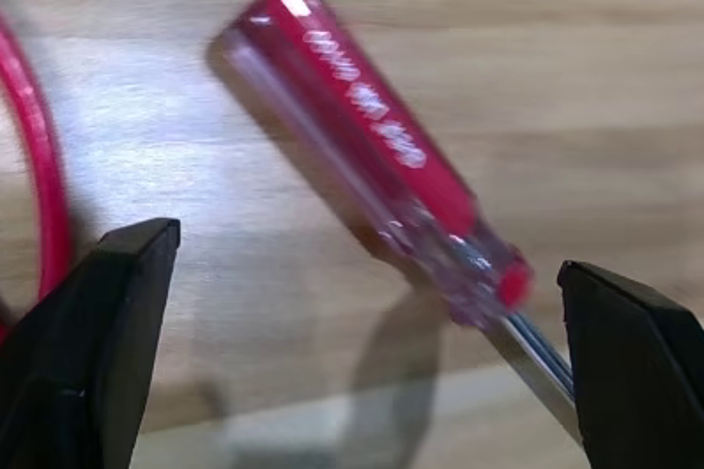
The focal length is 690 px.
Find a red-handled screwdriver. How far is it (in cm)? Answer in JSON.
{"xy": [290, 48], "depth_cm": 12.8}
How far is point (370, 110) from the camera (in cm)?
13.0
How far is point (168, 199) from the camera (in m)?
0.13
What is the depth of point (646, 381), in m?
0.09
